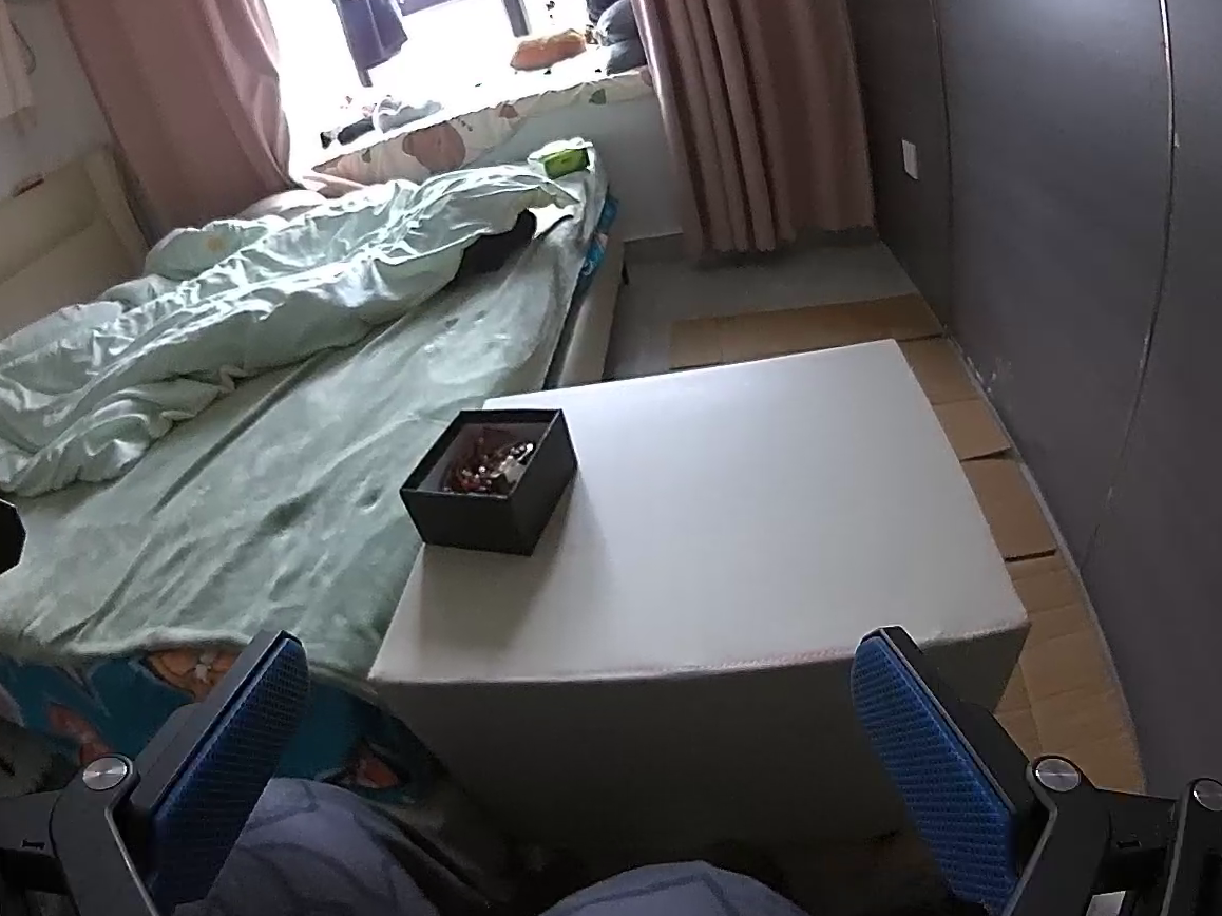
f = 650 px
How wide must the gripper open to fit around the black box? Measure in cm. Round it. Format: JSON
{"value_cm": 13}

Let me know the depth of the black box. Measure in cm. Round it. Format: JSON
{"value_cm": 48}

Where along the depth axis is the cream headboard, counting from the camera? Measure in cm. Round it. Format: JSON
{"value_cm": 181}

